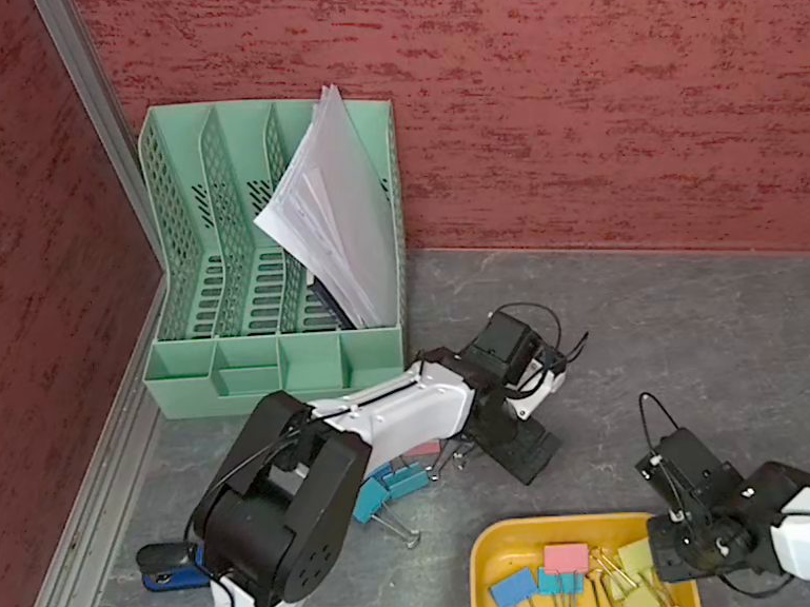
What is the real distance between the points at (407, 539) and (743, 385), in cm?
51.3
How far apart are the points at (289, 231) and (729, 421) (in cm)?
62.9
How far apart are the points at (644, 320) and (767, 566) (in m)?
0.571
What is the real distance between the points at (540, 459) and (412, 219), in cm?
49.8
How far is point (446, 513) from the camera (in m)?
0.951
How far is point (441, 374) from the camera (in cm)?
70.9
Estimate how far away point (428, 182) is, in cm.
116.4
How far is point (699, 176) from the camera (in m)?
1.153
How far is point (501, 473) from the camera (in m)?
0.988
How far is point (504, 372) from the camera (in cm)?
79.6
